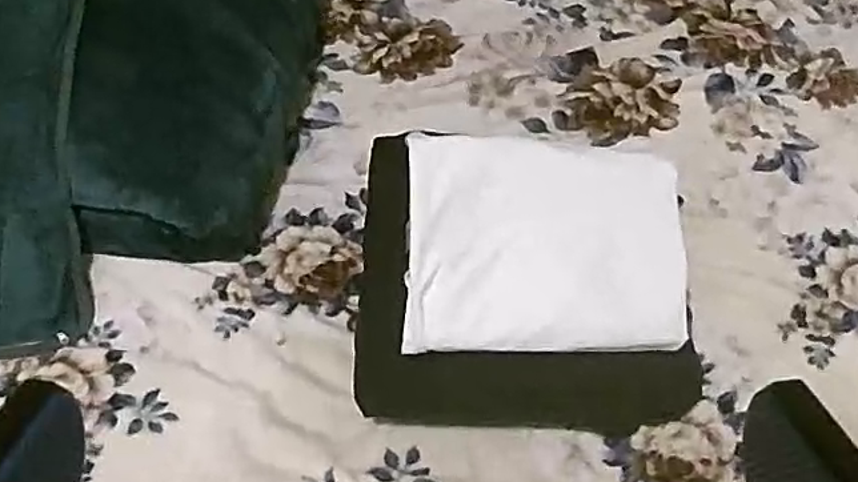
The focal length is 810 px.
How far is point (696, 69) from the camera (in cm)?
103.2
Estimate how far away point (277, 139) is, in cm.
88.3
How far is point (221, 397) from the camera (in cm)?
71.9
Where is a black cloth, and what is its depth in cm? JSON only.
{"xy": [481, 389], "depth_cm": 67.2}
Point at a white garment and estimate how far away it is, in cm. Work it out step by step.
Position in the image: (540, 245)
Edge pixels: (409, 244), (682, 244)
Apparent span = 682 - 409 = 273 px
Physical span ~ 23.3 cm
Distance = focal length * physical span / apparent span = 810 * 23.3 / 273 = 69.1 cm
